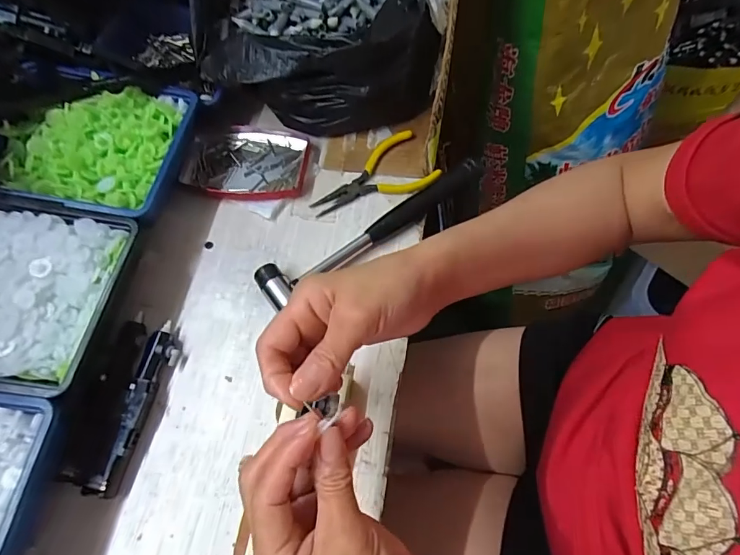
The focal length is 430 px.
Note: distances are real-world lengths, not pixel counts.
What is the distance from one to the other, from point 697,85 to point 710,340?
89.2 centimetres

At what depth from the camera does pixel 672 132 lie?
0.943 m

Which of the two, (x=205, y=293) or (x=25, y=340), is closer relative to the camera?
(x=25, y=340)

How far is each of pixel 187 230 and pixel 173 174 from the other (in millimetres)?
55

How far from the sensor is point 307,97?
419 millimetres

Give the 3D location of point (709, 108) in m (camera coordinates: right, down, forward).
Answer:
(0.724, -0.362, 0.895)

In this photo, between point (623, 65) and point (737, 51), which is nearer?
point (623, 65)

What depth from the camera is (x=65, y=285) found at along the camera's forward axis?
1.123 feet

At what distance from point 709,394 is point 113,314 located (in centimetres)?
41.7

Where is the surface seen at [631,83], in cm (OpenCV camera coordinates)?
(33.9, -25.2, 54.5)

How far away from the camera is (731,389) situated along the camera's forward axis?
0.209m

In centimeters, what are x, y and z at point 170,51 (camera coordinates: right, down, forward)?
(-21.9, -24.9, 47.8)

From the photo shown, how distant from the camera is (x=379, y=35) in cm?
37.3

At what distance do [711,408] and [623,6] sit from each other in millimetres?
447

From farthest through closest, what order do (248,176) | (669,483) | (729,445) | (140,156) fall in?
(248,176), (140,156), (669,483), (729,445)

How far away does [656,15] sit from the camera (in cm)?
49.0

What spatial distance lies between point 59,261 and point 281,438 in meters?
0.248

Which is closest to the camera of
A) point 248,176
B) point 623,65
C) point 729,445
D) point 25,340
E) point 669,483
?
point 729,445

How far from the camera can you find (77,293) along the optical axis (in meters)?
0.338

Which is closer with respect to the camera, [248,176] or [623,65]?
[248,176]

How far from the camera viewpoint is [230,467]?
0.329m

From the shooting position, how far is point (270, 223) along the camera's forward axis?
0.412 metres

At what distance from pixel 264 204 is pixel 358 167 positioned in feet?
0.332
